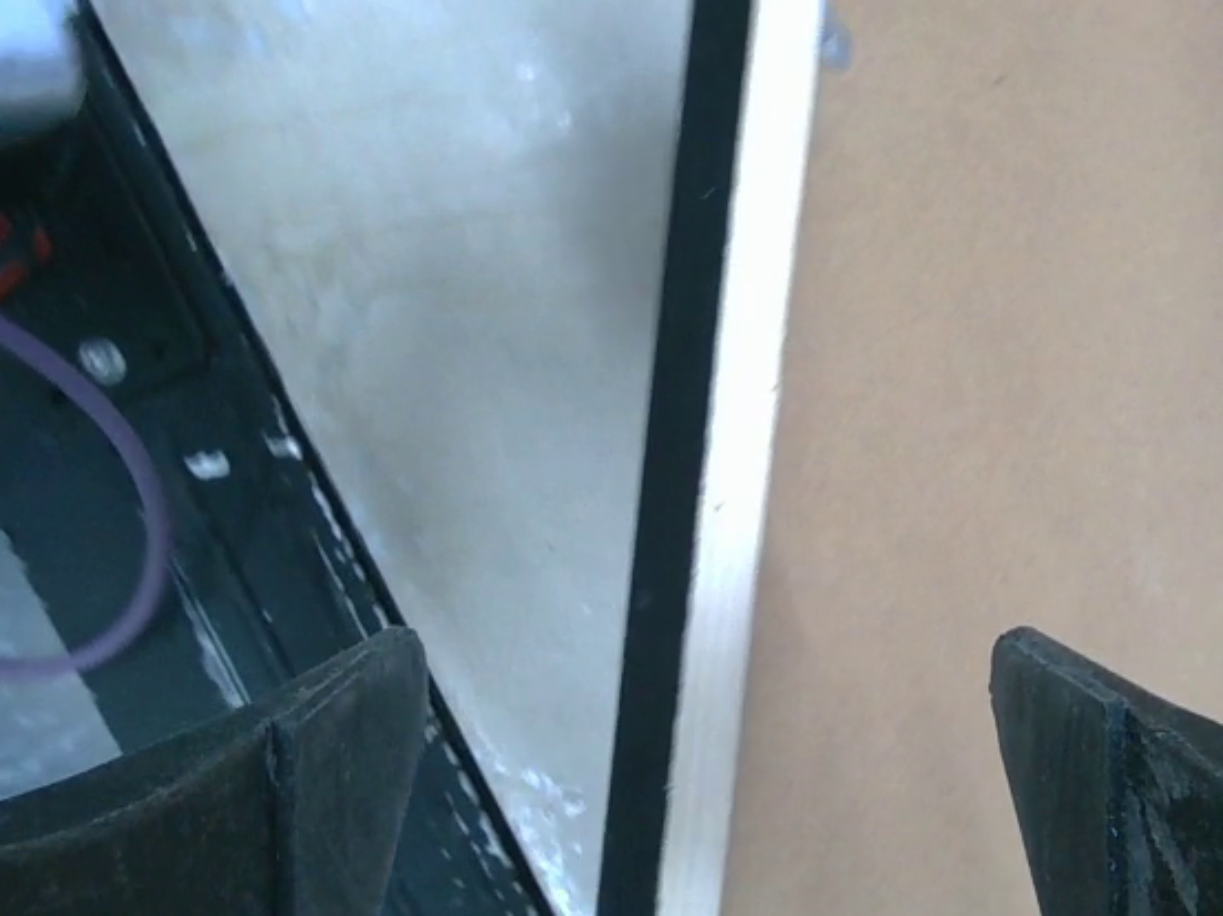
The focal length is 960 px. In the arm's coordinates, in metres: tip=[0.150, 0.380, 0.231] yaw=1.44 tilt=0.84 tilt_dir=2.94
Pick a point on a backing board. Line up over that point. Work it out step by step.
Backing board: pixel (1069, 332)
Where the gripper would land: (699, 623)
Error right in the image: about 0.103 m
Error up in the image: about 0.066 m
Image right, in the arm's axes = (cos(yaw), sin(yaw)) = (cos(1.44), sin(1.44)) = (0.130, 0.991)
Image up, in the arm's axes = (-sin(yaw), cos(yaw)) = (-0.991, 0.130)
Move = error right * image right + error up * image up = 0.103 * (0.130, 0.991) + 0.066 * (-0.991, 0.130) = (-0.052, 0.111) m
Target = tip + move = (0.150, 0.380) + (-0.052, 0.111) = (0.098, 0.491) m
Distance to move = sqrt((-0.052)^2 + 0.111^2) = 0.123 m
Lined up before moving (within 0.02 m)? 0.123 >= 0.02, so no
